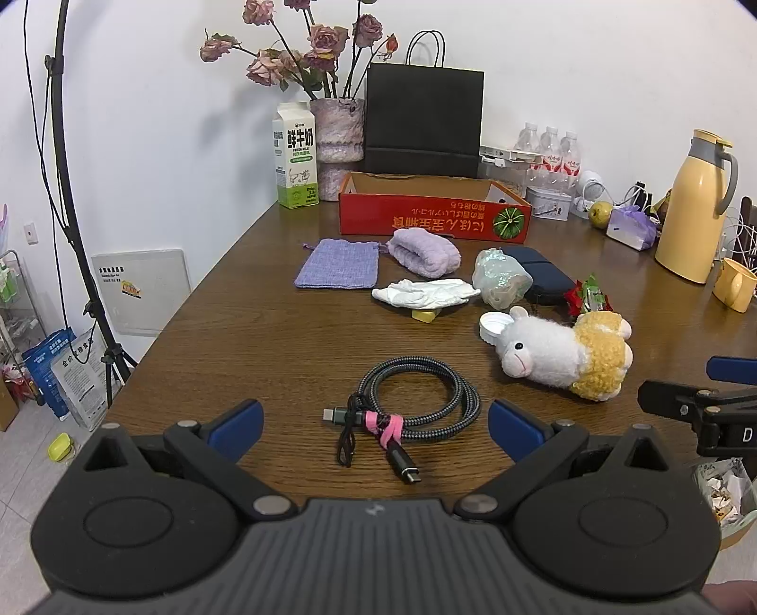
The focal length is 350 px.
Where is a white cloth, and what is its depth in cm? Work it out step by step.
Pixel: (437, 293)
Edge pixels: (372, 295), (479, 294)
Apparent size = sqrt((479 - 372)^2 + (295 - 294)^2) = 107 px
Physical size: about 11.4 cm
Distance = focal length * physical size / apparent size = 350 * 11.4 / 107 = 37.3 cm
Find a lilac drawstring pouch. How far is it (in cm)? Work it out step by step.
Pixel: (337, 263)
Edge pixels: (304, 263), (377, 264)
Apparent size = sqrt((377 - 304)^2 + (264 - 263)^2) = 73 px
Physical size: about 9.5 cm
Distance = focal length * physical size / apparent size = 350 * 9.5 / 73 = 45.5 cm
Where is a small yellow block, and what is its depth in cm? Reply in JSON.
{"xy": [421, 314], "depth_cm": 35.2}
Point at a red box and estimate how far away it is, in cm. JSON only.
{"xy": [461, 208], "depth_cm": 54.0}
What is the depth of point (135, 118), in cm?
71.5
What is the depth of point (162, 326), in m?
1.069
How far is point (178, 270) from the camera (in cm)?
96.4
